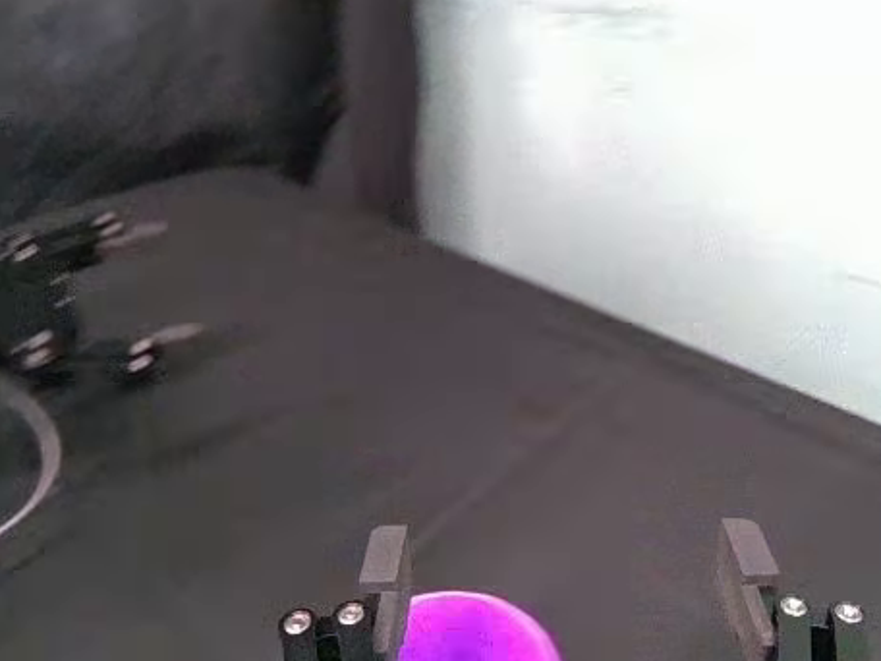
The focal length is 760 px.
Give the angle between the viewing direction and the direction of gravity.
58 deg.

